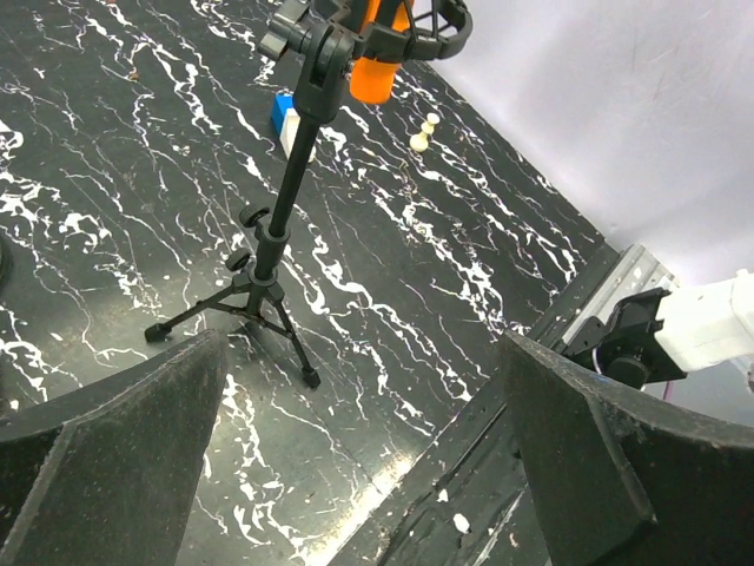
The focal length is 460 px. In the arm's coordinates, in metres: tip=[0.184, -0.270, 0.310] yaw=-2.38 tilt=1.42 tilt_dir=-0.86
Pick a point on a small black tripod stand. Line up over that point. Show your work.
Small black tripod stand: pixel (325, 44)
Going straight down, the gripper lands at: (243, 476)
Gap right in the picture ≈ -0.023 m, after correcting for the viewing angle (in raw pixels, the point is right of the landing spot)
Gap up in the picture ≈ 0.141 m
Picture right, in the arm's axes = (cos(yaw), sin(yaw)) = (cos(-2.38), sin(-2.38)) = (-0.724, -0.690)
Picture up, in the arm's axes = (-sin(yaw), cos(yaw)) = (0.690, -0.724)
Move = gap right × picture right + gap up × picture up = -0.023 × (-0.724, -0.690) + 0.141 × (0.690, -0.724) = (0.114, -0.086) m
Goal = tip + move = (0.184, -0.270) + (0.114, -0.086) = (0.298, -0.356) m
Distance to move = √(0.114² + (-0.086)²) = 0.143 m
Lined up to begin with (within 0.02 m)? 0.143 ≥ 0.02, so no
